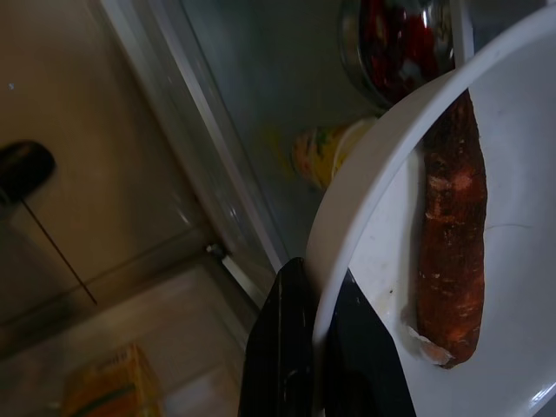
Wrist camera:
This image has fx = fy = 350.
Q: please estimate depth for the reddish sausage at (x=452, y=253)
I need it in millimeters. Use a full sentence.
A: The reddish sausage at (x=452, y=253) has a depth from the camera of 126 millimeters.
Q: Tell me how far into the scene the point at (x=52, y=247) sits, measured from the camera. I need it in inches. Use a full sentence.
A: Relative to the camera, the point at (x=52, y=247) sits at a depth of 23.2 inches.
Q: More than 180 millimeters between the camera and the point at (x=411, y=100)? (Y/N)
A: N
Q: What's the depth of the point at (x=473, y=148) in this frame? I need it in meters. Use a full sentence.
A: In this image, the depth of the point at (x=473, y=148) is roughly 0.111 meters.
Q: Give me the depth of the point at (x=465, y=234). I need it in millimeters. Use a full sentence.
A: The distance from the camera to the point at (x=465, y=234) is 123 millimeters.
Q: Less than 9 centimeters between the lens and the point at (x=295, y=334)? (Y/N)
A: Y
